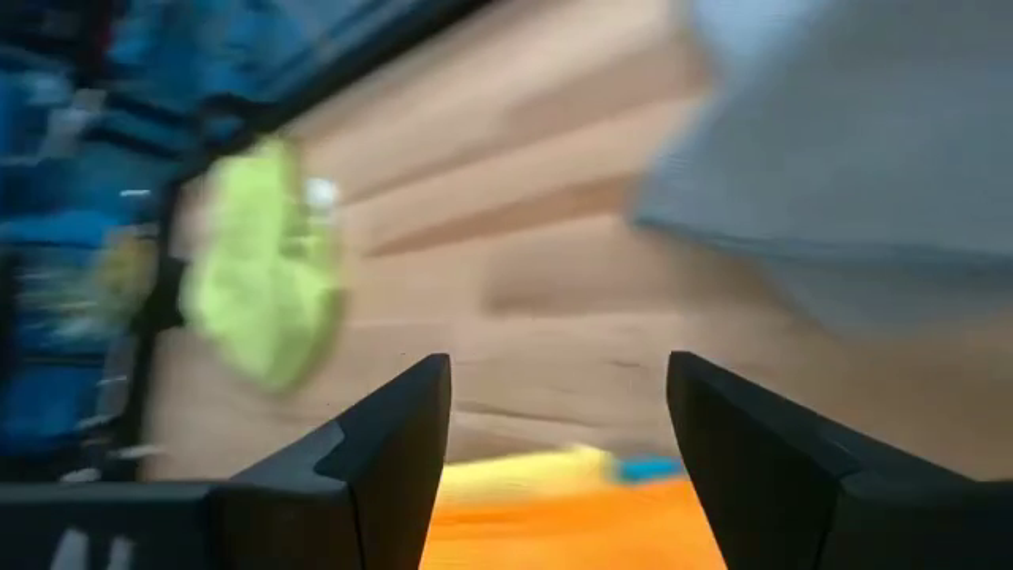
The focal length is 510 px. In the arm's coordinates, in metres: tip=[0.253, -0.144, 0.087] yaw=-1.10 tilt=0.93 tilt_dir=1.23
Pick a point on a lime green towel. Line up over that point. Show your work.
Lime green towel: at (261, 285)
Spot straight below the gripper: (734, 393)
Gap right in the image ≈ -0.330 m
Gap up in the image ≈ 0.090 m
Image right, in the arm's axes = (cos(yaw), sin(yaw)) = (cos(-1.10), sin(-1.10)) = (0.454, -0.891)
Image up, in the arm's axes = (-sin(yaw), cos(yaw)) = (0.891, 0.454)
Move = gap right · image right + gap up · image up = -0.330 · (0.454, -0.891) + 0.090 · (0.891, 0.454) = (-0.070, 0.335) m
Target = tip + move = (0.253, -0.144) + (-0.070, 0.335) = (0.183, 0.191) m
Length of the move = √((-0.070)² + 0.335²) = 0.342 m
Lined up before the move (within 0.02 m)? 0.342 ≥ 0.02, so no
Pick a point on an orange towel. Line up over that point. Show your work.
Orange towel: at (518, 537)
Spot straight below the gripper: (734, 393)
Gap right in the image ≈ -0.064 m
Gap up in the image ≈ -0.049 m
Image right, in the arm's axes = (cos(yaw), sin(yaw)) = (cos(-1.10), sin(-1.10)) = (0.454, -0.891)
Image up, in the arm's axes = (-sin(yaw), cos(yaw)) = (0.891, 0.454)
Move = gap right · image right + gap up · image up = -0.064 · (0.454, -0.891) + (-0.049) · (0.891, 0.454) = (-0.073, 0.035) m
Target = tip + move = (0.253, -0.144) + (-0.073, 0.035) = (0.180, -0.109) m
Length of the move = √((-0.073)² + 0.035²) = 0.081 m
Lined up before the move (within 0.02 m)? 0.081 ≥ 0.02, so no
